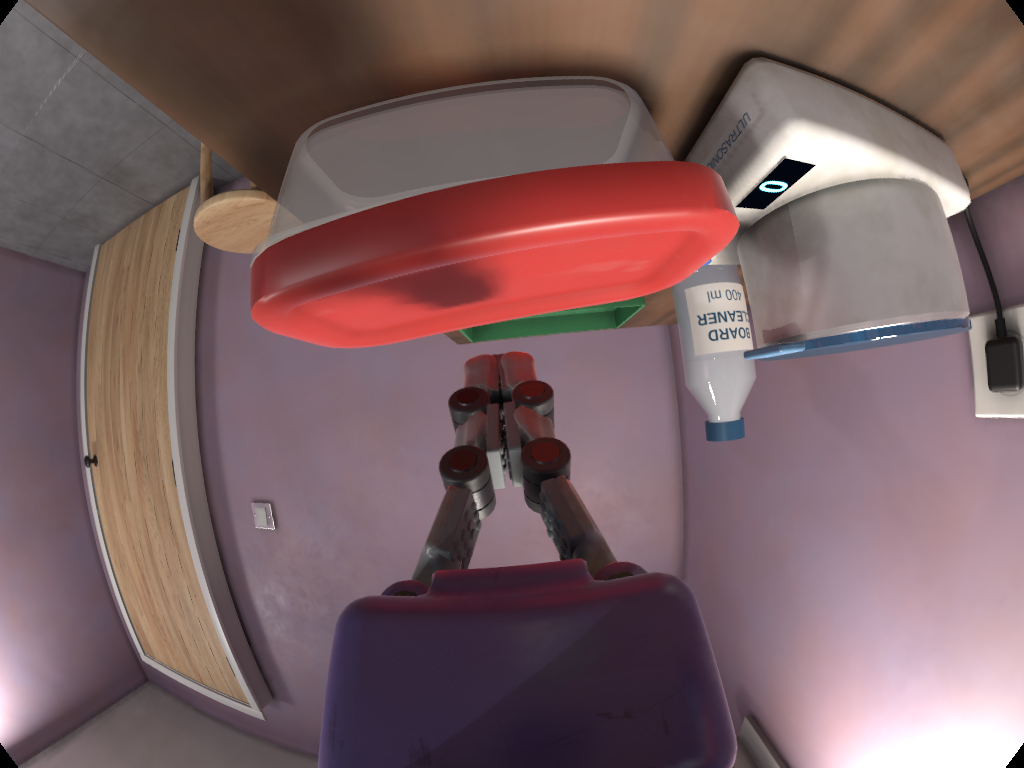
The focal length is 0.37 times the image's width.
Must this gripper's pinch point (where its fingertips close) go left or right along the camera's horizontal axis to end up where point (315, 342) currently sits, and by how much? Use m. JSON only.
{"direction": "left", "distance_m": 0.081}

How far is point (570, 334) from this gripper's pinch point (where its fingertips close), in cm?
81.6

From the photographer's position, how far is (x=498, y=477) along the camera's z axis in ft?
0.340

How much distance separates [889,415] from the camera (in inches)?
9.97

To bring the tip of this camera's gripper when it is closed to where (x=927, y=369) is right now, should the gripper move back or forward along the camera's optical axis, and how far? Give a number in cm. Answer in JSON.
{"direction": "forward", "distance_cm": 6.7}

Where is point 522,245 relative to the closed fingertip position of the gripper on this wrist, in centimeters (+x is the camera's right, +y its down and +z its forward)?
(0.6, -3.9, -3.6)

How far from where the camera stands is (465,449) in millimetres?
97

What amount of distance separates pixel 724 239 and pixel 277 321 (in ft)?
0.496

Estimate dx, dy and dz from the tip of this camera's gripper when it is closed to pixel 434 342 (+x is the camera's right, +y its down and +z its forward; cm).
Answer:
(-19.3, -10.8, 80.7)

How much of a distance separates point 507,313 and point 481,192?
0.086m

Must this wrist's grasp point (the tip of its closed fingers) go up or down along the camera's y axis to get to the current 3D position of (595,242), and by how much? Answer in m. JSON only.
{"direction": "up", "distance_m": 0.047}

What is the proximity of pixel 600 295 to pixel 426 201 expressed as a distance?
0.337ft

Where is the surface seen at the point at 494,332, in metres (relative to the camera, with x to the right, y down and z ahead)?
(-0.023, -0.069, 0.499)

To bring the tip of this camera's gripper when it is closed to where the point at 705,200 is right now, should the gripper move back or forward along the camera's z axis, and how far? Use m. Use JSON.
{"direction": "back", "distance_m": 0.046}

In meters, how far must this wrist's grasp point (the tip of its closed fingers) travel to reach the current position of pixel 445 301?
0.045

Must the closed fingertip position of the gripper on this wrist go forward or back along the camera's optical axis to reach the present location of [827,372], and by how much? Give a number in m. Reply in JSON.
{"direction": "forward", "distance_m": 0.227}

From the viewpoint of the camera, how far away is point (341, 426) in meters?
0.940

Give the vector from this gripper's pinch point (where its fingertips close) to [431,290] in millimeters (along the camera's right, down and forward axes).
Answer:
(-25, -36, -2)

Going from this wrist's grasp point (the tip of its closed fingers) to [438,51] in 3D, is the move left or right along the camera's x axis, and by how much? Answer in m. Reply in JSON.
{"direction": "left", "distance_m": 0.020}

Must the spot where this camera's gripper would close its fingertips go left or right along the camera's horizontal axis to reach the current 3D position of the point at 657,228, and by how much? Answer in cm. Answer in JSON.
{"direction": "right", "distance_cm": 4.4}
